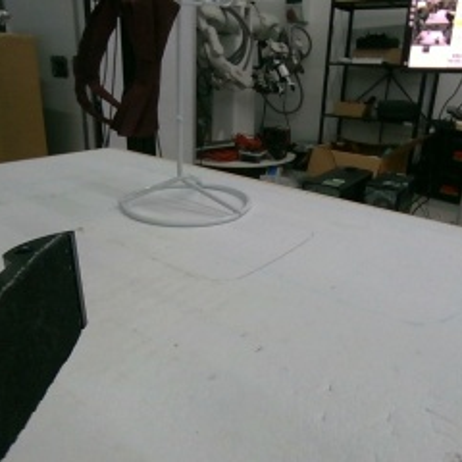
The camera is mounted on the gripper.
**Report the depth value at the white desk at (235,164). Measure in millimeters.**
About 3106 millimeters

